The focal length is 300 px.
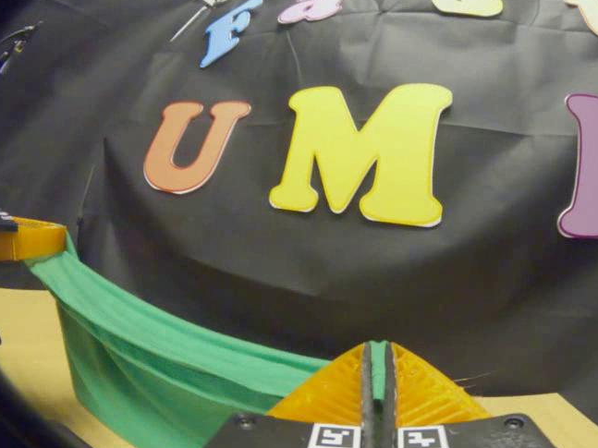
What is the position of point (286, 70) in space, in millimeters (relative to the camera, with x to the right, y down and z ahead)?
(-56, -430, 653)

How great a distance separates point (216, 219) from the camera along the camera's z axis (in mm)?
640

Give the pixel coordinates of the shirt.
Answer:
(150,364)

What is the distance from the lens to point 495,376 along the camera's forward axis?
385mm

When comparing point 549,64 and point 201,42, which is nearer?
point 549,64

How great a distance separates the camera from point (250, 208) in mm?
610

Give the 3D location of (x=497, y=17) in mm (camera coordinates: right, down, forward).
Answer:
(421, -577, 413)

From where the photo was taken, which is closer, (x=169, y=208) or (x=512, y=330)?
(x=512, y=330)

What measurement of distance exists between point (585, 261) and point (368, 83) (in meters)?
0.576

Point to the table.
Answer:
(573, 438)

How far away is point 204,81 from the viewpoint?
2.624 ft

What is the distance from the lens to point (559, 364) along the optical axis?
1.049 ft

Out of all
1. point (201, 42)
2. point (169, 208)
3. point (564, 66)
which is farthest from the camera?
point (201, 42)

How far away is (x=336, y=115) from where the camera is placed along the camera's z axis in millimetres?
555

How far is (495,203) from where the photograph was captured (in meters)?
0.391

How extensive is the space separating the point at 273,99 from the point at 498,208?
0.562m

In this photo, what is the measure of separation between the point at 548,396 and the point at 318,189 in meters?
0.668

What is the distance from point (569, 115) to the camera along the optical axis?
0.319m

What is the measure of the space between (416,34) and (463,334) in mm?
729
